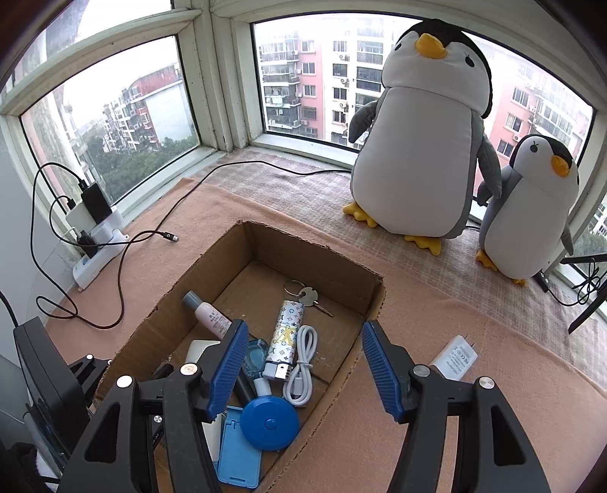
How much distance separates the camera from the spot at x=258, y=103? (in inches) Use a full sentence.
The z-distance from the camera to the spot at x=258, y=103 is 17.1 in.
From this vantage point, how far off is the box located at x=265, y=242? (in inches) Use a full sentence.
The distance from the camera to the box located at x=265, y=242 is 10.0 in.
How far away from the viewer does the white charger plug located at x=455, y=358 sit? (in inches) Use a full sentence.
From the viewpoint of this photo, the white charger plug located at x=455, y=358 is 7.1 in away.
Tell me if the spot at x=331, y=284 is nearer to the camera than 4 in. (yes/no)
No
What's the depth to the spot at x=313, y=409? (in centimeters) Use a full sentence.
The camera is separated from the spot at x=313, y=409 by 18.1 cm.
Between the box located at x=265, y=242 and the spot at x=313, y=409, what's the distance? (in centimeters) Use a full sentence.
The estimated distance from the spot at x=313, y=409 to the box located at x=265, y=242 is 17.6 cm.
